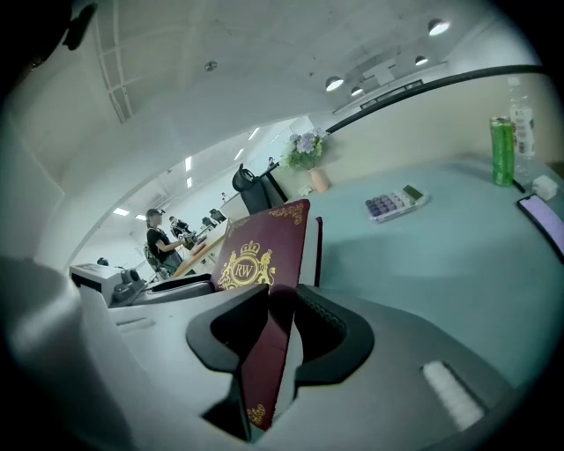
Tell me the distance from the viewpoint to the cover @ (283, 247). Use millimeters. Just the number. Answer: 118
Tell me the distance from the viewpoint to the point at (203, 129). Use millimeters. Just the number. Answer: 2007
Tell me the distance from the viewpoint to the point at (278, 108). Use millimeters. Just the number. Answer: 2967
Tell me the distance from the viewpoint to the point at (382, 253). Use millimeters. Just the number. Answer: 212
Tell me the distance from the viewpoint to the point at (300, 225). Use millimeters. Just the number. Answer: 121
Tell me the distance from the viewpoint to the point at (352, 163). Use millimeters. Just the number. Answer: 531
